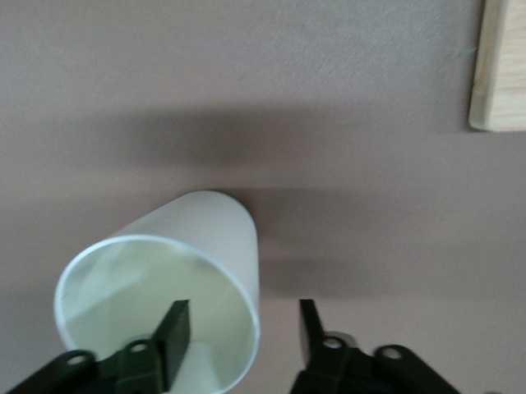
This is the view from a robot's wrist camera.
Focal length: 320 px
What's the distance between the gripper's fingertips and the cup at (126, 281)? roughly 6.1 centimetres
